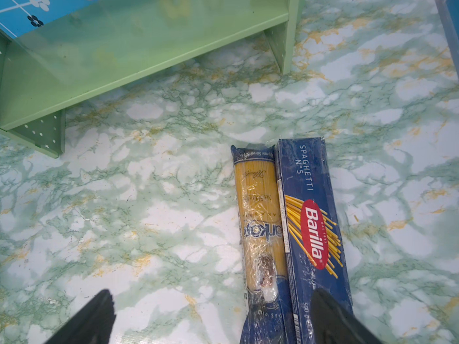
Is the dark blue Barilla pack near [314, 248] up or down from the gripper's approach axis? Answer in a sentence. In the gripper frame, the vertical direction toward the dark blue Barilla pack near [314, 248] is down.
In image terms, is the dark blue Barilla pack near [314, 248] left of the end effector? No.
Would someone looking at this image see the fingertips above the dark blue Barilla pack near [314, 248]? No.
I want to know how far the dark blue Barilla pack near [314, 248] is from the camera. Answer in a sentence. Seen from the camera, the dark blue Barilla pack near [314, 248] lies at a depth of 28.1cm.
